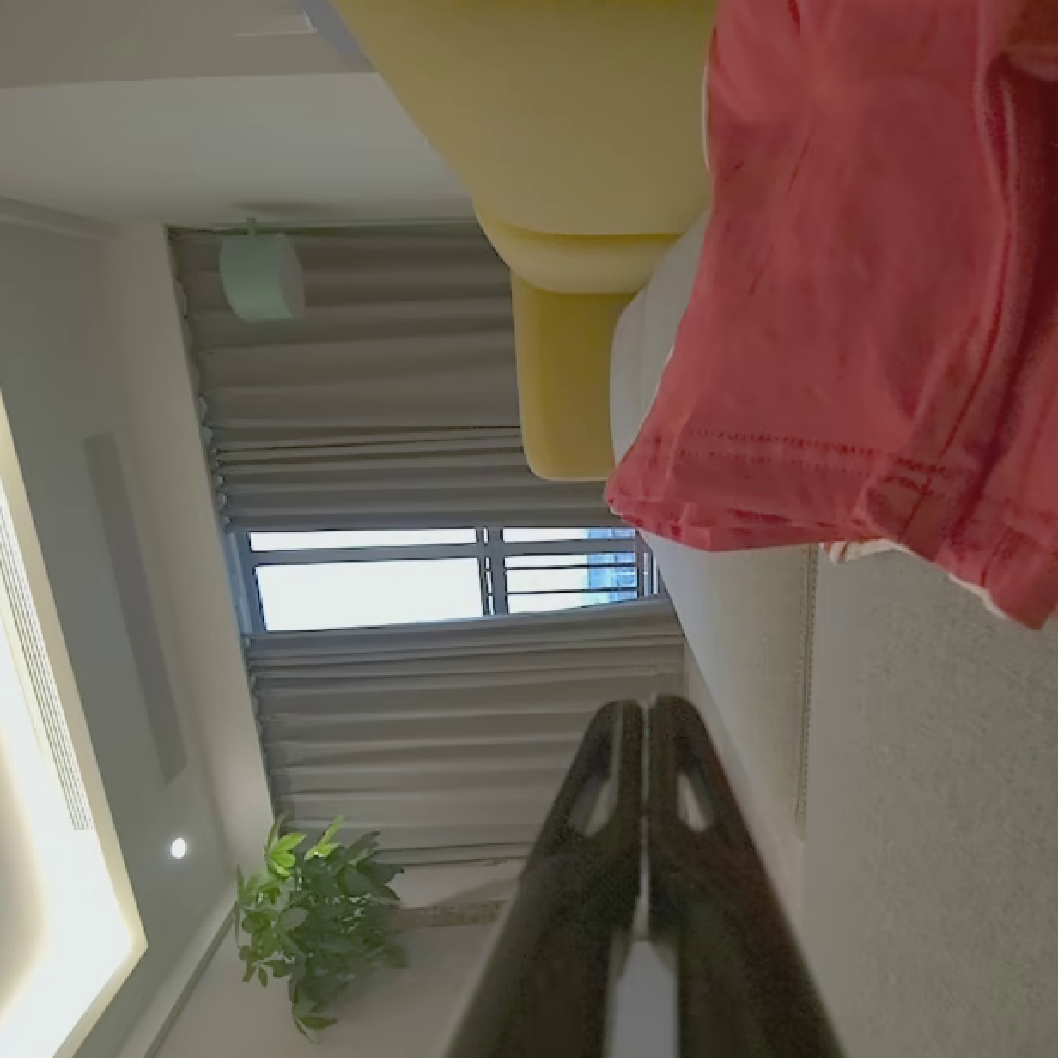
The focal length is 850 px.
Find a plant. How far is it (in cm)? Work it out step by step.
Position in the image: (318, 900)
Edge pixels: (316, 841), (324, 1028)
Apparent size = sqrt((324 - 316)^2 + (1028 - 841)^2) = 187 px
Real size: about 73.9 cm
Depth = focal length * real size / apparent size = 850 * 73.9 / 187 = 335.9 cm
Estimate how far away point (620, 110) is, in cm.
65.6
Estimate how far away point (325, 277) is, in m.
3.365
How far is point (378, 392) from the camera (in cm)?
353.5
